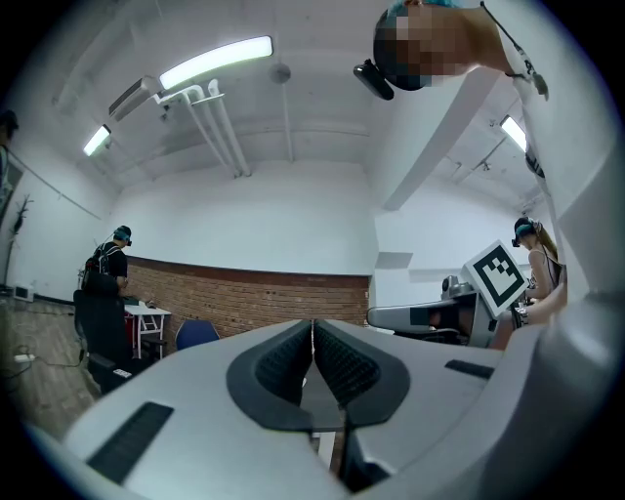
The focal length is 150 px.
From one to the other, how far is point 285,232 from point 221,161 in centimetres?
143.7

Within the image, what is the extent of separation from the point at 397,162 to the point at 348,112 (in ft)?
3.57

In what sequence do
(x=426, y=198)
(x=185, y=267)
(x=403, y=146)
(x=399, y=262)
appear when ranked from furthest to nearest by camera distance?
1. (x=426, y=198)
2. (x=185, y=267)
3. (x=399, y=262)
4. (x=403, y=146)

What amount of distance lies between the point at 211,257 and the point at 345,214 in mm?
1835

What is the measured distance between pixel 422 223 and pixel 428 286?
92.1cm

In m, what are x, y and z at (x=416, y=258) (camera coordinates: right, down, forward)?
(1.398, 0.158, 1.710)

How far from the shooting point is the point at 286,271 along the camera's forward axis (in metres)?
1.67

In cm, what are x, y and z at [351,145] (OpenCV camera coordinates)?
(61.3, -151.3, 194.5)

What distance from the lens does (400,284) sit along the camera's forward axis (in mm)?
1559

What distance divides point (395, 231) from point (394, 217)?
0.20 m

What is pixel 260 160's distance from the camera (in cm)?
223.3

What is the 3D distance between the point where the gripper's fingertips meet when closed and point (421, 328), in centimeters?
12.0

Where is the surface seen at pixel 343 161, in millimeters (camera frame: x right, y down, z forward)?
(545, -1404, 2232)

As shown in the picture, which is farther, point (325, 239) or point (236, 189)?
point (236, 189)

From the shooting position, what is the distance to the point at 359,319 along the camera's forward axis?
1.64m

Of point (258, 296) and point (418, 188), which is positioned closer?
point (258, 296)

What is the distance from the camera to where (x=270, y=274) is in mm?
1797

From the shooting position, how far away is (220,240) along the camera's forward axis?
5.825ft

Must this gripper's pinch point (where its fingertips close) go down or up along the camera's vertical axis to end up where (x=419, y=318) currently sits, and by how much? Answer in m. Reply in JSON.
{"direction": "down", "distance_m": 0.026}

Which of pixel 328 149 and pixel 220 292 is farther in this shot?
pixel 328 149

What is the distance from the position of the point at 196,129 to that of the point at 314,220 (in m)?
2.45

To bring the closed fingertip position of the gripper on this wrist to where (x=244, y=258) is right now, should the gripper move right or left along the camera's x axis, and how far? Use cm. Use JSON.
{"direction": "left", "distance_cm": 80.4}

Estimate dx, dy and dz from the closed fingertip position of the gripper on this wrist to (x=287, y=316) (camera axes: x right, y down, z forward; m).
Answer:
(-0.276, 0.781, 1.532)

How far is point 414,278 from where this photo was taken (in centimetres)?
177.3

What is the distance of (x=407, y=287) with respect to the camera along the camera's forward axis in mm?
1546

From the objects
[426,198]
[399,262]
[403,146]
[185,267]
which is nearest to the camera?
[403,146]

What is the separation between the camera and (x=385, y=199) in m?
1.61
